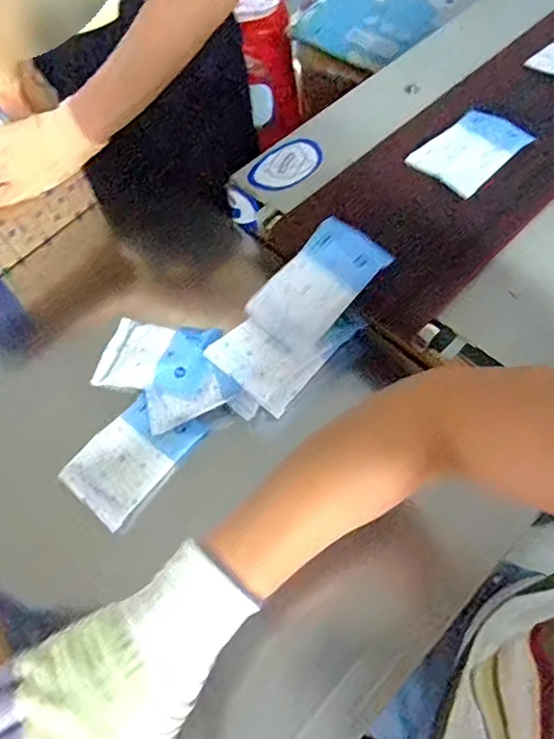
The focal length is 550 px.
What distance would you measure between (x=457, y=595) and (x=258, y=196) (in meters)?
0.506

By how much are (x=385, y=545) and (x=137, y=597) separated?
1.293 ft

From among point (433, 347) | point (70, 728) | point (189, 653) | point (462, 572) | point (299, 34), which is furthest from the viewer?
point (299, 34)

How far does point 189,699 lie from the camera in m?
0.321

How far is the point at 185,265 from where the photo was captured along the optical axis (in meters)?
0.906

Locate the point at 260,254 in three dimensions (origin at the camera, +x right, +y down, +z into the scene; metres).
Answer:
(-0.023, -0.156, 0.732)

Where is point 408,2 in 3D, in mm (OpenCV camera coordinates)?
(307, -859, 1241)

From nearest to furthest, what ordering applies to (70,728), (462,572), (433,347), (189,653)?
(70,728) < (189,653) < (433,347) < (462,572)

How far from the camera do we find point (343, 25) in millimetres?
1145

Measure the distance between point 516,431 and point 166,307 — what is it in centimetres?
72.4

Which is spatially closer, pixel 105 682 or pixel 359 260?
pixel 105 682

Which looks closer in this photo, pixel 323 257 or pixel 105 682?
pixel 105 682

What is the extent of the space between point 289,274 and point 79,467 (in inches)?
11.10

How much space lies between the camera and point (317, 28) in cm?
115.4

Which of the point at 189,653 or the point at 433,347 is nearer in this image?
the point at 189,653

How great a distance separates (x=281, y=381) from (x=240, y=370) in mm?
42

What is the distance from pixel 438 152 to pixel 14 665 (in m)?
0.628

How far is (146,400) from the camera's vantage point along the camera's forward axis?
0.577 meters

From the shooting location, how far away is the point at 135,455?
555mm

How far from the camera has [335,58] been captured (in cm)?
115.0

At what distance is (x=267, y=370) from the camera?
54.8cm

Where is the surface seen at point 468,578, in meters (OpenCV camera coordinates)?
(0.214, 0.232, 0.641)

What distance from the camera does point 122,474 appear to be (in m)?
0.548
